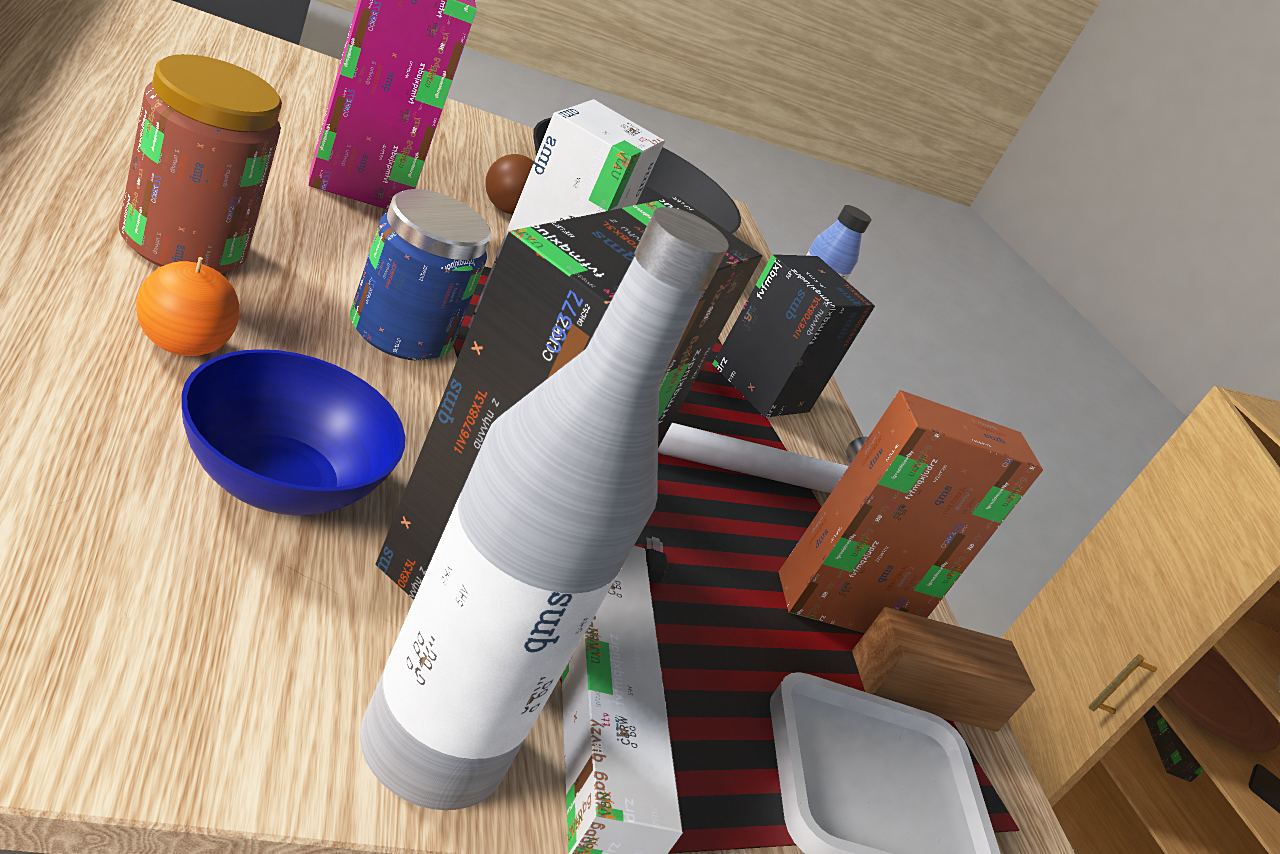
What is the depth value of the jar @ column 200, row 162?
A: 73.3 cm
B: 129.6 cm
C: 404.7 cm
D: 229.0 cm
=> A: 73.3 cm
what depth is the plug @ column 655, row 559 at
A: 72.5 cm
B: 138.1 cm
=> A: 72.5 cm
If I'm looking through this camera, how far away is the spot at column 862, row 644?
A: 369.1 cm
B: 217.0 cm
C: 75.0 cm
D: 127.5 cm
=> C: 75.0 cm
Can you estimate how far the plug @ column 655, row 559 is from the spot at column 308, row 97?
A: 40.7 cm
B: 104.9 cm
C: 168.3 cm
D: 65.4 cm
=> D: 65.4 cm
Check whether the distance from the camera to the spot at column 670, row 91 exceeds 300 cm.
A: No
B: Yes
=> B: Yes
In the actual world, the box @ column 619, row 728 is how far from the jar @ column 200, row 162?
A: 64.4 cm
B: 45.9 cm
=> B: 45.9 cm
Give an estimate of the distance between the spot at column 862, row 644 and the spot at column 695, row 831.
A: 103.2 cm
B: 47.2 cm
C: 21.6 cm
=> C: 21.6 cm
